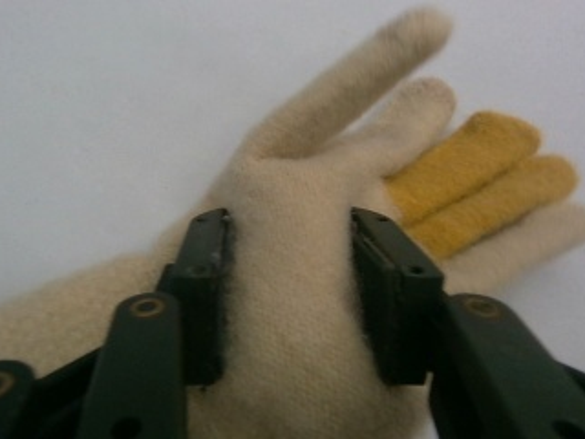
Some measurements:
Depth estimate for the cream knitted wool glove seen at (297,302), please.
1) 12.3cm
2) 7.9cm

2

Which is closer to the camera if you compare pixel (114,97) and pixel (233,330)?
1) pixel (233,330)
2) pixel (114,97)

1

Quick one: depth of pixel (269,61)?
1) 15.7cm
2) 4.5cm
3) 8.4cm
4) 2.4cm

1

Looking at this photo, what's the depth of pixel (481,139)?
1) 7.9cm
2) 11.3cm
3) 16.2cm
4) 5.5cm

2

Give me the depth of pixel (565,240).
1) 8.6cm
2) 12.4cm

2

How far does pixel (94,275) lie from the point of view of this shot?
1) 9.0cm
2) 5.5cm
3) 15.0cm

1

